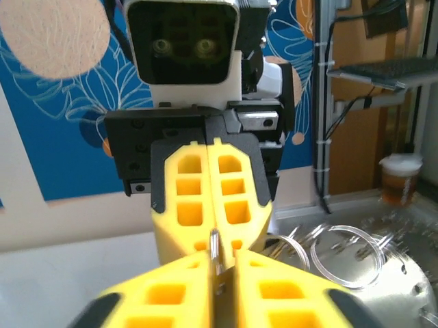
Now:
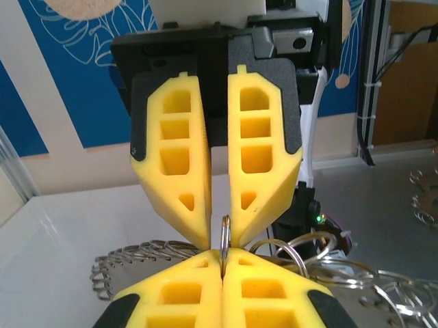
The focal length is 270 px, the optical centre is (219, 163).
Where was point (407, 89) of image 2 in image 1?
[353, 144]
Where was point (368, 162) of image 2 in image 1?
[326, 210]
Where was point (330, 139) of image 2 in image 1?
[290, 190]
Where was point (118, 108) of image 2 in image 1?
[86, 162]
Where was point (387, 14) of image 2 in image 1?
[329, 85]
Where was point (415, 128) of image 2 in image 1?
[363, 179]
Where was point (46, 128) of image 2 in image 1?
[3, 181]
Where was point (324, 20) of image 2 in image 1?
[280, 91]
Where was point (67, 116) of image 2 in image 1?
[29, 169]
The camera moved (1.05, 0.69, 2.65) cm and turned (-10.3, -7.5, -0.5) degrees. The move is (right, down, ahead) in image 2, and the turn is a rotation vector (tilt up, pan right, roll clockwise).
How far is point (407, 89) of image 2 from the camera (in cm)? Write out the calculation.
Same point in image 1: (353, 144)
Lens distortion: small
With the camera's turn undone = (353, 144) rotated by (10.3, 7.5, 0.5) degrees = (406, 92)
Parallax in y = 92 − 89 = 3 px, too small to triangulate
Depth ≈ 84.5 cm
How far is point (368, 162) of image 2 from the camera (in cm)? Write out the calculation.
Same point in image 1: (326, 210)
Lens distortion: small
With the camera's turn undone = (326, 210) rotated by (10.3, 7.5, 0.5) degrees = (367, 163)
Parallax in x = 367 − 368 = -1 px, too small to triangulate
Depth ≈ 70.8 cm
